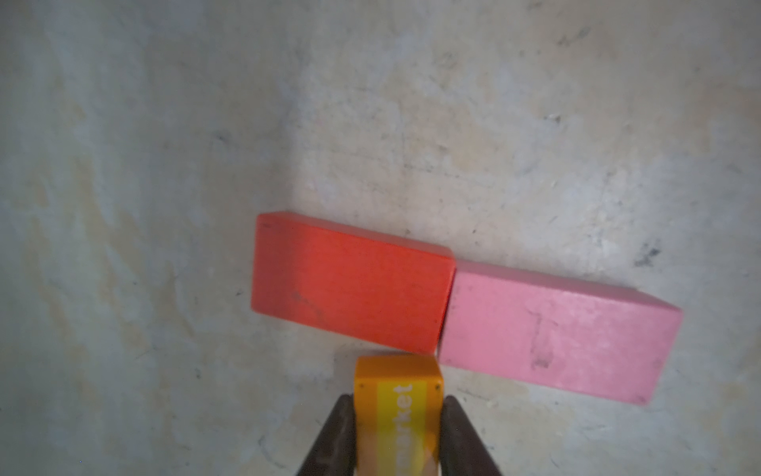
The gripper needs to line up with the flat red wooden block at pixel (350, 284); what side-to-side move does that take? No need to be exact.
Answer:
About 1cm left, I think.
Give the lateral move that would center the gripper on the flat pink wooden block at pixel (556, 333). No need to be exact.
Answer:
Probably 5cm right.
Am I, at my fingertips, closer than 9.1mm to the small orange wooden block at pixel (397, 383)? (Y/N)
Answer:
N
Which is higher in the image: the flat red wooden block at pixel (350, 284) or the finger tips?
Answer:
The flat red wooden block at pixel (350, 284) is higher in the image.
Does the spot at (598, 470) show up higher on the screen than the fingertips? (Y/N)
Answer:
N.
